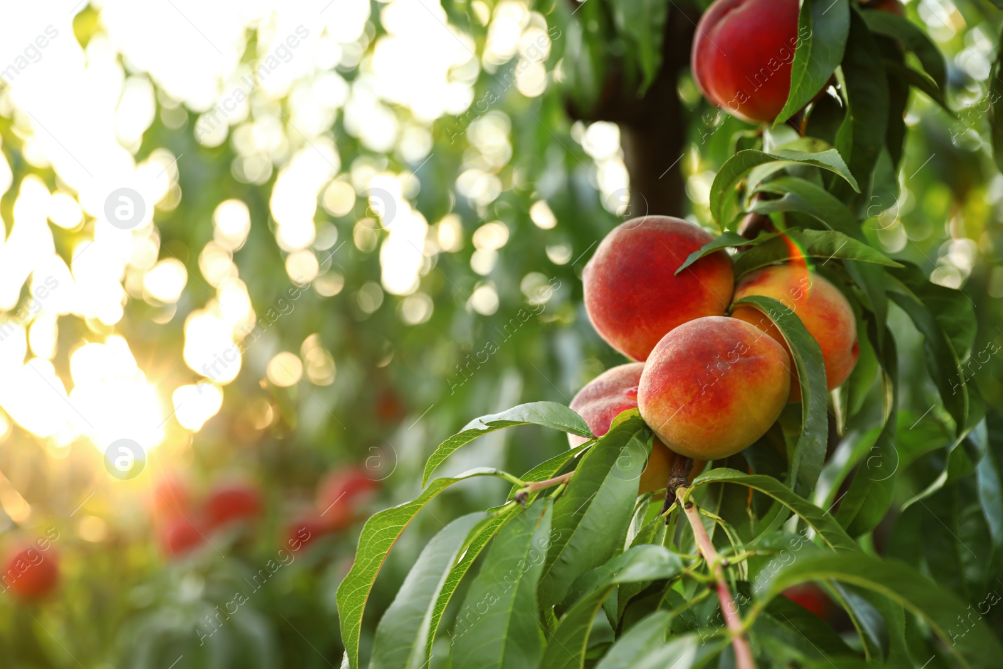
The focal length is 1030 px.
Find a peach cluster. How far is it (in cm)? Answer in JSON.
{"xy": [700, 342], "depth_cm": 44.3}
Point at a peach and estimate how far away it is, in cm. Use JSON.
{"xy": [652, 282], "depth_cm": 49.3}
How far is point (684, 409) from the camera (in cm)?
43.4
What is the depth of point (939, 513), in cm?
58.0
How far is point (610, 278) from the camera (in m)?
0.502
